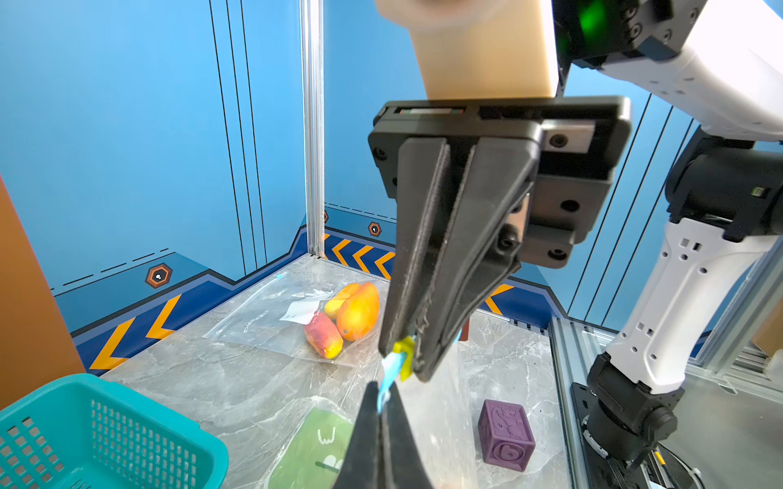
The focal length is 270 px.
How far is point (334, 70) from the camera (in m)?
0.749
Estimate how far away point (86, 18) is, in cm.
37.7
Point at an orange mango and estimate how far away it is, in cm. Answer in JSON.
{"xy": [357, 316], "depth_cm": 54.5}
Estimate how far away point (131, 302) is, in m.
0.501
